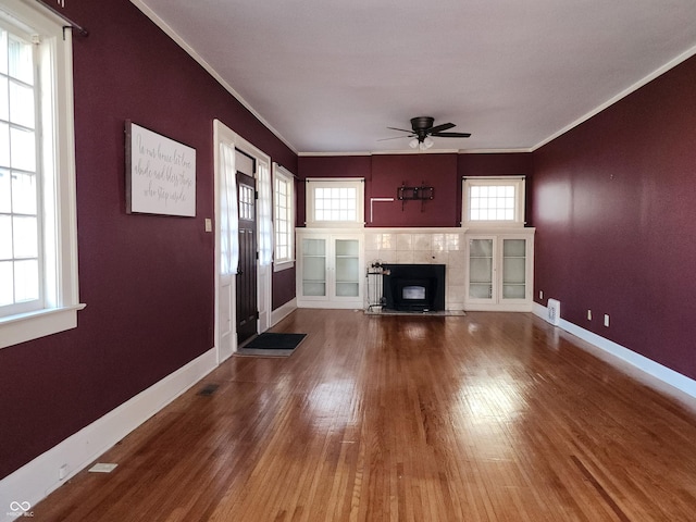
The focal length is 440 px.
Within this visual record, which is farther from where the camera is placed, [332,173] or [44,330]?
[332,173]

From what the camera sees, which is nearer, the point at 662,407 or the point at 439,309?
the point at 662,407

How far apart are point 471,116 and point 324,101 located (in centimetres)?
193

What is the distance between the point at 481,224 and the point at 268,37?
537cm

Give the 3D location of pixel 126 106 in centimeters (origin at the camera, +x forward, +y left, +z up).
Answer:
(279, 140, 98)

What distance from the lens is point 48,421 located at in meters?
2.14

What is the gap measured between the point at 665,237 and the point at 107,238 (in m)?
4.46

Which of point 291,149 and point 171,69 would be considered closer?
point 171,69

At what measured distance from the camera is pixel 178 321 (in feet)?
11.5

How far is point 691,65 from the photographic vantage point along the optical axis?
361 cm

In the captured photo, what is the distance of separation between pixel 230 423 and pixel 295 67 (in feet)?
9.99

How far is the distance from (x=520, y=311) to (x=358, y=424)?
216 inches

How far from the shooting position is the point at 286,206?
7.42m

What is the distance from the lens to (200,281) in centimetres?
387

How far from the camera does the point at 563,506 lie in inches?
81.2

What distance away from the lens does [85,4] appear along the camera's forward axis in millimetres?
2398

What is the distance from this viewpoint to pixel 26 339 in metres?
2.02

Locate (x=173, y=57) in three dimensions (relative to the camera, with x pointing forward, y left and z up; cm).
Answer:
(339, 135, 157)

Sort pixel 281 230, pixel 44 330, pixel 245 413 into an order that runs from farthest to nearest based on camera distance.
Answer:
pixel 281 230 > pixel 245 413 > pixel 44 330

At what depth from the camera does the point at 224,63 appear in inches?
154

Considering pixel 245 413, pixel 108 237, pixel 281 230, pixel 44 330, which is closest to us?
pixel 44 330

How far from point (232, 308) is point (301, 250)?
3395 millimetres

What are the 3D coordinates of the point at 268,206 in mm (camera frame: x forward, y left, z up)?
(6027, 1096, 753)
